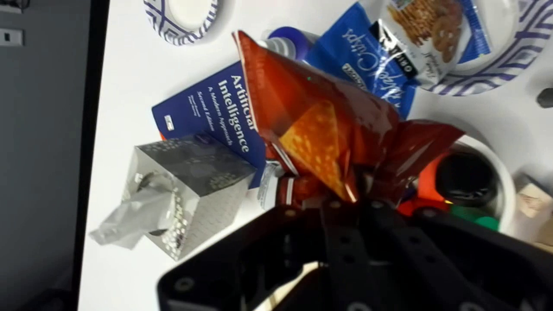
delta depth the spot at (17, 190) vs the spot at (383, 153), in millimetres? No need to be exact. 1430 millimetres
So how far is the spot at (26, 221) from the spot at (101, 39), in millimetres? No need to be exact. 1039 millimetres
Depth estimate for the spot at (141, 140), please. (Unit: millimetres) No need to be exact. 649 millimetres
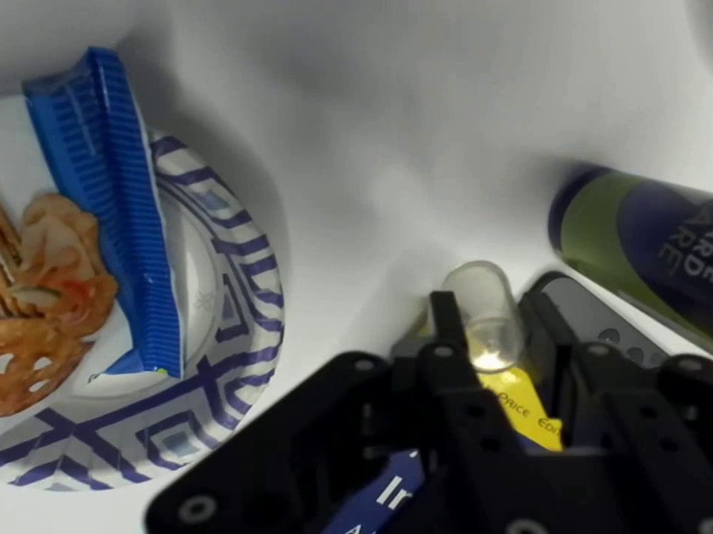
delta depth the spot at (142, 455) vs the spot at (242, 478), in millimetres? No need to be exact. 138 millimetres
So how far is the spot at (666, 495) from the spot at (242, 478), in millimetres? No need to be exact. 63 millimetres
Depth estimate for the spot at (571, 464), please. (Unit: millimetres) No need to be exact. 91 millimetres
